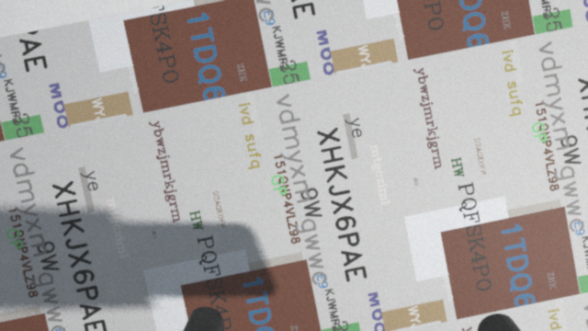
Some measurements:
Find the distance between the spot at column 507, row 255 and the camera. Measure in centimeters. -> 12 cm
From where this photo was taken, how far away is the spot at column 304, row 132 in centimeters? -> 12 cm
Work out how far the spot at column 211, row 153 is from the camera's viewpoint. Measure in centimeters. -> 12 cm
Tell me the distance from the camera to the spot at column 188, row 208. Measure in centimeters. -> 12 cm
